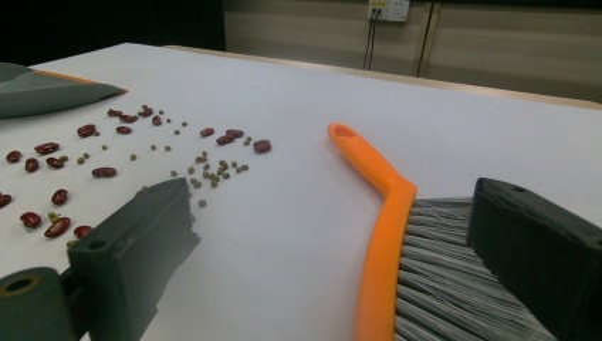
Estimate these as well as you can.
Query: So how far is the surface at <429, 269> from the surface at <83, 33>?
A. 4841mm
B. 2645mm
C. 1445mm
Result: C
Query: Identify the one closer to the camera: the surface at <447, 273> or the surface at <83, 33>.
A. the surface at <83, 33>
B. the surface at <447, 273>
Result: B
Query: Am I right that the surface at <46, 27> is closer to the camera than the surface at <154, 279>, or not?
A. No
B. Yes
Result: A
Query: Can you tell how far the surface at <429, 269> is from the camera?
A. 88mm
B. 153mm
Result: B
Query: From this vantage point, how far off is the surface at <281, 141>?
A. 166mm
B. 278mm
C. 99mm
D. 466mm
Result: B
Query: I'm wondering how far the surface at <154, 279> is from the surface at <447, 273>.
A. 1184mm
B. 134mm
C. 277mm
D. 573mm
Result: B
